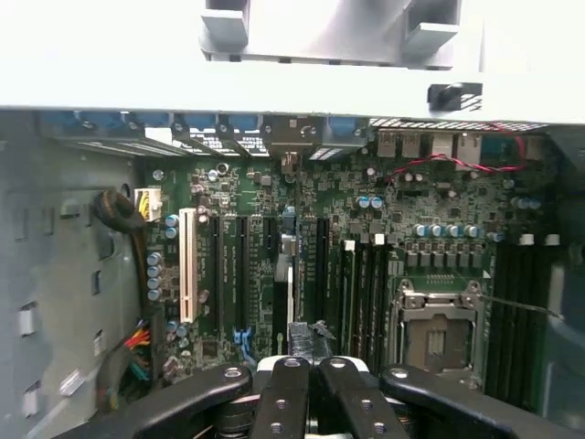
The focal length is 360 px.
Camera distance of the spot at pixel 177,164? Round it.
In this image, the depth of the spot at pixel 177,164 is roughly 27 centimeters.
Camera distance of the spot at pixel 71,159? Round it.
In this image, the depth of the spot at pixel 71,159 is roughly 19 centimeters.
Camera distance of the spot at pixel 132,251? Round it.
In this image, the depth of the spot at pixel 132,251 is roughly 27 centimeters.
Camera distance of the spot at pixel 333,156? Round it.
In this image, the depth of the spot at pixel 333,156 is roughly 24 centimeters.
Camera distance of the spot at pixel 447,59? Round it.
In this image, the depth of the spot at pixel 447,59 is roughly 29 centimeters.
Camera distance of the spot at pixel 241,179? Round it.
In this image, the depth of the spot at pixel 241,179 is roughly 27 centimeters.
